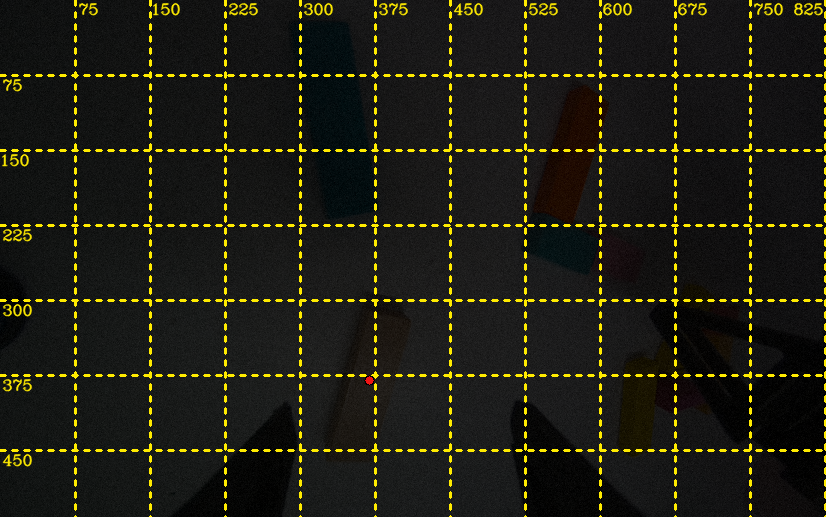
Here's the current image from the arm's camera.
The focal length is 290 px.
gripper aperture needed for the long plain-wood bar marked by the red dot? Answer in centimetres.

My estimate is 3 cm.

